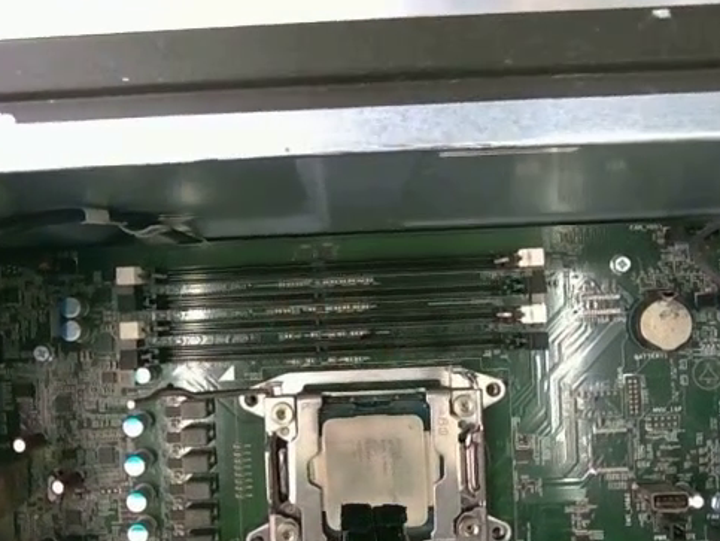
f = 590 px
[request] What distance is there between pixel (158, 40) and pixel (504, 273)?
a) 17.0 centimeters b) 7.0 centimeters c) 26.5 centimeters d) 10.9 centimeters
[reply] a
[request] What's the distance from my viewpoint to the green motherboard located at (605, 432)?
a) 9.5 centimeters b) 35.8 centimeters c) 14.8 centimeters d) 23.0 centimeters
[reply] d
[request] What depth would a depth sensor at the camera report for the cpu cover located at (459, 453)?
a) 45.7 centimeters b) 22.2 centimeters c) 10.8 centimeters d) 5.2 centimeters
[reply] b
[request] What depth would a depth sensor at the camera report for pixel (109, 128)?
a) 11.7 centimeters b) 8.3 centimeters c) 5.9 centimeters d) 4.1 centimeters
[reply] b
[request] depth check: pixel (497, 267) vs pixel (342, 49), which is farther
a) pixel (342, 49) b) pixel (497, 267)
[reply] b
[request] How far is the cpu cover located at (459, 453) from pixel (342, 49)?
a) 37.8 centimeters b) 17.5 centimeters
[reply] b
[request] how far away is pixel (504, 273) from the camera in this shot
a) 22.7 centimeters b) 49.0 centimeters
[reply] a
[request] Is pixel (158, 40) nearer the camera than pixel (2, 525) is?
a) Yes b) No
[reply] a
